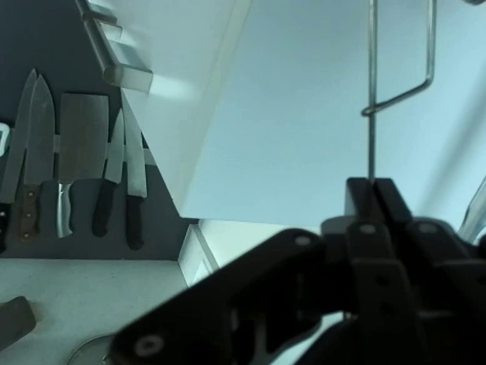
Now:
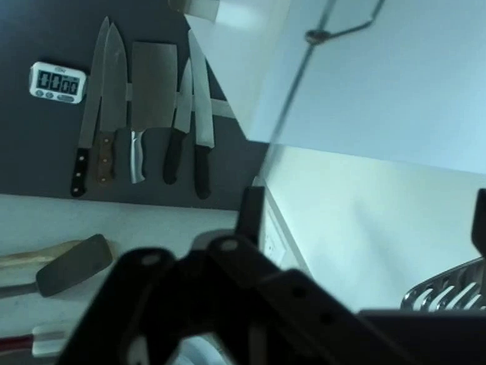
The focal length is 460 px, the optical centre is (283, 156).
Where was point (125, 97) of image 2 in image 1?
[52, 148]
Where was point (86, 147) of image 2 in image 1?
[7, 202]
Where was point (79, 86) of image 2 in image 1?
[1, 139]
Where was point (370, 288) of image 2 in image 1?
hidden
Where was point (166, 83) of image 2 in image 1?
[96, 135]
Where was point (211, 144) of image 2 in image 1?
[143, 193]
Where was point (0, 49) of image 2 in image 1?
out of view
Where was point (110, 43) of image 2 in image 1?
[36, 95]
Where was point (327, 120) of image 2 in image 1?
[256, 194]
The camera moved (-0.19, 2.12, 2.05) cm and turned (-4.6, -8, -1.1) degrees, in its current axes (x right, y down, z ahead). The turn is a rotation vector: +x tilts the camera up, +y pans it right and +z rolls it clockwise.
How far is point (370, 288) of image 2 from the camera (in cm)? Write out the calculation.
Match in image 1: hidden, so can't triangulate
Depth ≈ 65.9 cm
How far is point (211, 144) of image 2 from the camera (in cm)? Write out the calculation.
Match in image 1: (143, 193)
Lens distortion: small
Without the rotation = (143, 193) rotated by (4.6, 8, 1.1) degrees = (211, 153)
Disparity in y = 153 − 144 = 9 px, too small to triangulate
Depth ≈ 95.7 cm
